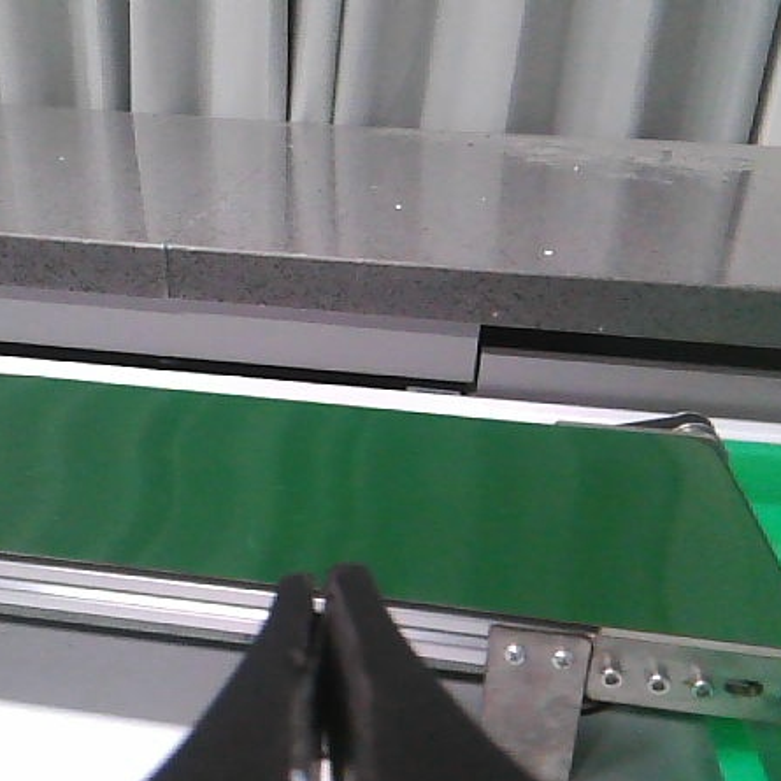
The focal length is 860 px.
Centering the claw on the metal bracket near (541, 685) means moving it 7.3 centimetres to the right and 12.5 centimetres down.
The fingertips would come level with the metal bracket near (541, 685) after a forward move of 14.8 centimetres.
